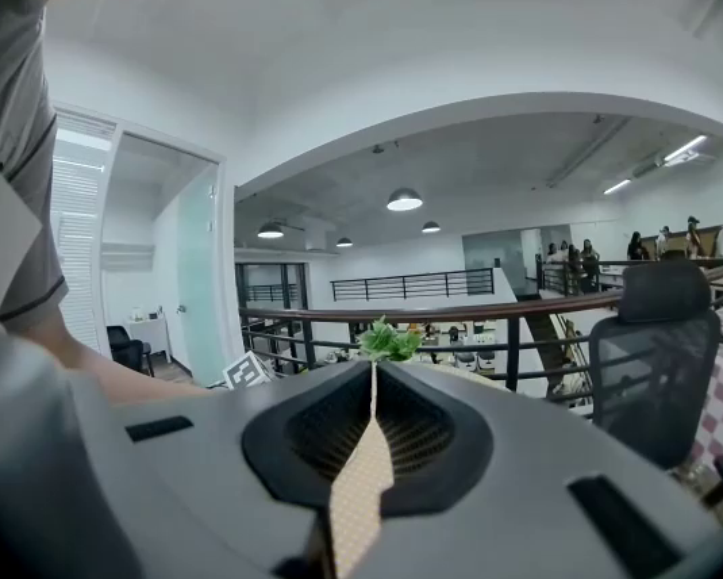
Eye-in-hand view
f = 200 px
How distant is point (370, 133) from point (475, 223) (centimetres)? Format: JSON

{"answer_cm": 577}

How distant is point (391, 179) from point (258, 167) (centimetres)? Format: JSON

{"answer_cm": 362}

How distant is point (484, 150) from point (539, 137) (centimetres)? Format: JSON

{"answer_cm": 116}

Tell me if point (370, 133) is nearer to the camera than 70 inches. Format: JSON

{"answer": true}

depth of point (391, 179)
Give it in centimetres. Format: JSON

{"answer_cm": 437}

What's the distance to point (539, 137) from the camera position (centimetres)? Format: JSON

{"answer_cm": 240}

